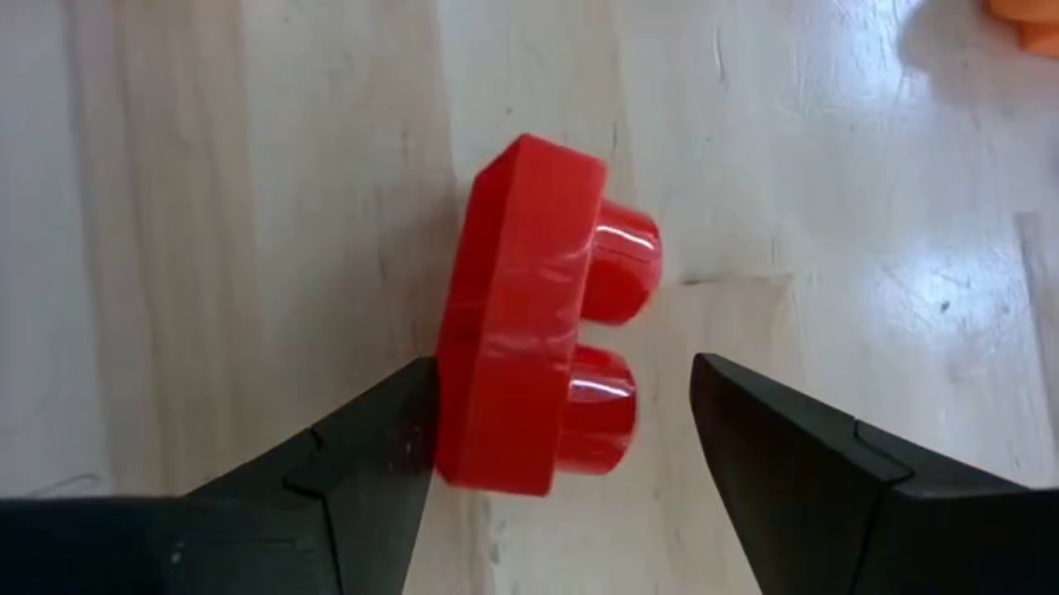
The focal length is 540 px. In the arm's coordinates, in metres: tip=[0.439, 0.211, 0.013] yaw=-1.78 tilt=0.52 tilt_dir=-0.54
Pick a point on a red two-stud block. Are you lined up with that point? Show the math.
Red two-stud block: pixel (560, 250)
Where the gripper would land: (579, 386)
Offset right in the image ~ -0.007 m
Offset up in the image ~ 0.025 m
Image right, in the arm's axes = (cos(yaw), sin(yaw)) = (cos(-1.78), sin(-1.78)) = (-0.208, -0.978)
Image up, in the arm's axes = (-sin(yaw), cos(yaw)) = (0.978, -0.208)
Move = offset right * image right + offset up * image up = -0.007 * (-0.208, -0.978) + 0.025 * (0.978, -0.208) = (0.026, 0.002) m
Target = tip + move = (0.439, 0.211) + (0.026, 0.002) = (0.465, 0.213) m
Distance to move = sqrt(0.026**2 + 0.002**2) = 0.026 m
Lined up (within 0.02 m)? 0.026 >= 0.02, so no
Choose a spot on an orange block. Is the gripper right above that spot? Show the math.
Orange block: pixel (1035, 47)
Where the gripper would land: (579, 386)
Offset right in the image ~ 0.162 m
Offset up in the image ~ 0.109 m
Image right, in the arm's axes = (cos(yaw), sin(yaw)) = (cos(-1.78), sin(-1.78)) = (-0.208, -0.978)
Image up, in the arm's axes = (-sin(yaw), cos(yaw)) = (0.978, -0.208)
Move = offset right * image right + offset up * image up = 0.162 * (-0.208, -0.978) + 0.109 * (0.978, -0.208) = (0.073, -0.181) m
Target = tip + move = (0.439, 0.211) + (0.073, -0.181) = (0.512, 0.030) m
Distance to move = sqrt(0.073**2 + (-0.181)**2) = 0.195 m
Lined up (within 0.02 m)? 0.195 >= 0.02, so no
